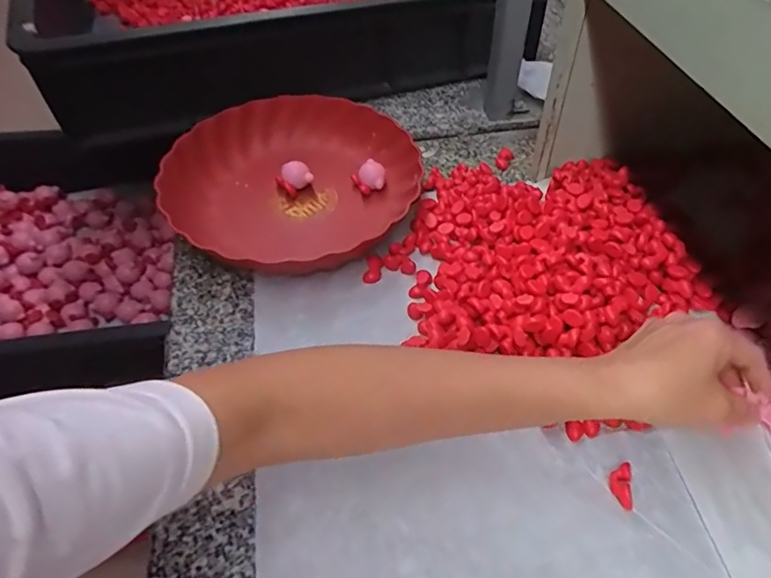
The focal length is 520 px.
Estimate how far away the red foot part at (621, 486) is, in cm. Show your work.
Opposite edges: (624, 462), (626, 510)
True size: about 3.5 cm
Size in the image = sqrt((626 - 624)^2 + (510 - 462)^2) = 48 px
Depth = focal length * true size / size in the image = 520 * 3.5 / 48 = 37.9 cm
